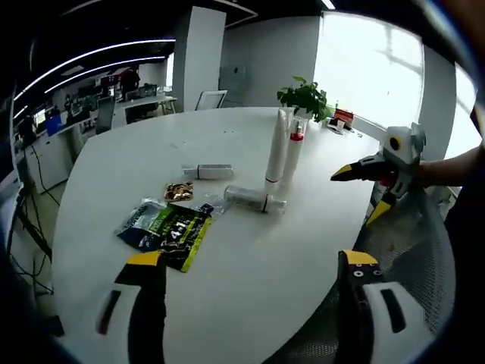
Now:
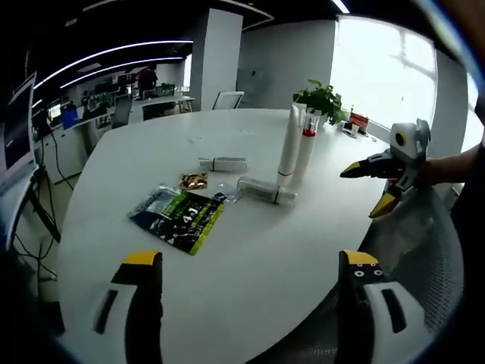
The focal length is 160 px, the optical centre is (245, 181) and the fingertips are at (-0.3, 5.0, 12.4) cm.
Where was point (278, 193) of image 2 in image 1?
[267, 202]
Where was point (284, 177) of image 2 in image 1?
[272, 183]
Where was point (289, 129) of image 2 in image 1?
[277, 134]
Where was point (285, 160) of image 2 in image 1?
[272, 166]
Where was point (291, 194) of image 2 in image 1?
[280, 202]
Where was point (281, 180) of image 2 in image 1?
[269, 187]
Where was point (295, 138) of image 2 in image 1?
[282, 143]
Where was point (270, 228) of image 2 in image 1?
[261, 238]
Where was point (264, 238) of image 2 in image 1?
[255, 250]
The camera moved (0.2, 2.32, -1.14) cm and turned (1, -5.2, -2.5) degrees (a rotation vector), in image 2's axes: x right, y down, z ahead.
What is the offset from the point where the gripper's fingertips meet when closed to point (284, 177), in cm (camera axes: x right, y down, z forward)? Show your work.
Match in image 1: (272, 183)
Lens distortion: too large to triangulate
Depth by eye ~ 34.9 cm
Right of the camera ~ 8.6 cm
Down from the camera ~ -1.1 cm
From the fingertips = (right, down, depth) - fingertips = (8.6, -1.1, 34.9) - (-0.3, 5.0, 12.4) = (8.9, -6.1, 22.5) cm
Would the fingertips close on that exact spot? no
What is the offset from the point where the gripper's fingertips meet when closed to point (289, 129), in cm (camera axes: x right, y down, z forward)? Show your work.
Match in image 1: (277, 134)
Lens distortion: too large to triangulate
Depth by eye ~ 28.9 cm
Right of the camera ~ 8.5 cm
Down from the camera ~ -10.1 cm
From the fingertips = (right, down, depth) - fingertips = (8.5, -10.1, 28.9) - (-0.3, 5.0, 12.4) = (8.8, -15.1, 16.5) cm
Would the fingertips close on that exact spot? no
